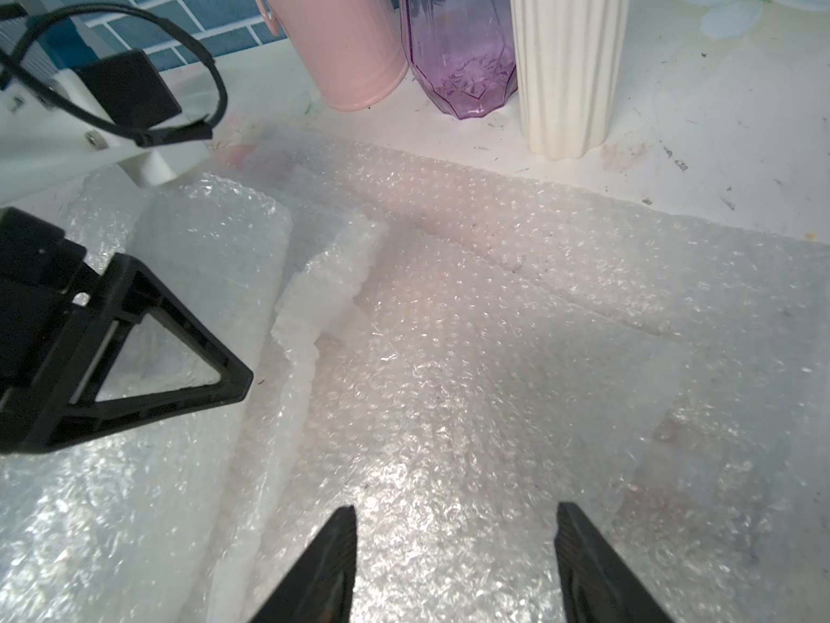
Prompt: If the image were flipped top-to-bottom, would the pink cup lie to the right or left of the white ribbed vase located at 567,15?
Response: left

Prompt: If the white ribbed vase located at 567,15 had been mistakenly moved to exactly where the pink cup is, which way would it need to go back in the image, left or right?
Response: right

